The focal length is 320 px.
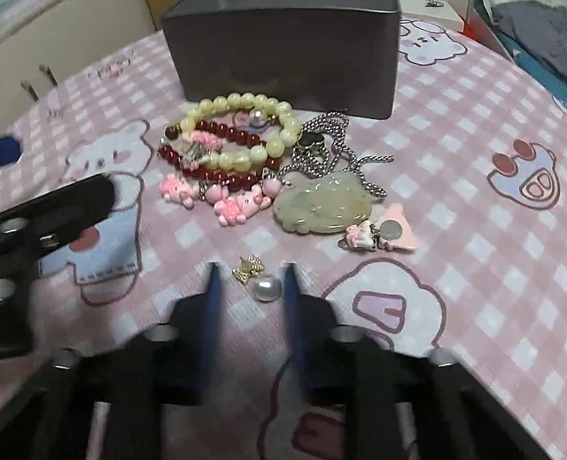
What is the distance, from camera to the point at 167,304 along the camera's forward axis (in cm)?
12.9

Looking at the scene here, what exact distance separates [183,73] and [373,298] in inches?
6.97

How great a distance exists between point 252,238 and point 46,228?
87 millimetres

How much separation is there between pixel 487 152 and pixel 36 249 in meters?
0.215

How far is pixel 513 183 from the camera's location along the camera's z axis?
0.480ft

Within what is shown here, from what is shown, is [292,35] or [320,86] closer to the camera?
[292,35]

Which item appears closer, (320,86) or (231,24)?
(231,24)

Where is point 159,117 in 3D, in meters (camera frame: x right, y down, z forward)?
(-0.085, -0.077, 0.203)

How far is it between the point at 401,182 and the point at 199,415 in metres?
0.138

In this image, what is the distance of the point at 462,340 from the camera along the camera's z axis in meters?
0.109

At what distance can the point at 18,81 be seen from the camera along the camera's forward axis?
47.7 cm

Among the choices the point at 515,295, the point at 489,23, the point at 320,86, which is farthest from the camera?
the point at 489,23

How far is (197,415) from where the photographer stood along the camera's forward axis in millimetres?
103

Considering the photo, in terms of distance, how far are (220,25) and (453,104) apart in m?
0.157

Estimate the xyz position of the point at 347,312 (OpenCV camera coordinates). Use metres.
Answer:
(0.025, 0.032, 0.122)

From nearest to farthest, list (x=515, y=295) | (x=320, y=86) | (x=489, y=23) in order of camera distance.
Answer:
(x=515, y=295) < (x=320, y=86) < (x=489, y=23)

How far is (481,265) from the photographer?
12.5 cm

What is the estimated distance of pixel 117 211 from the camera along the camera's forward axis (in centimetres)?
15.9

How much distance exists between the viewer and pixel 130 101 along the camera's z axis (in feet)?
0.721

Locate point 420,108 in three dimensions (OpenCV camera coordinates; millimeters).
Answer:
(90, -75, 184)

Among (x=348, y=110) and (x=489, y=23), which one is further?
(x=489, y=23)

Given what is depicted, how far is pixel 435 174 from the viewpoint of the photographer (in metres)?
0.155

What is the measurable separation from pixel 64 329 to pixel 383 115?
8.16 inches
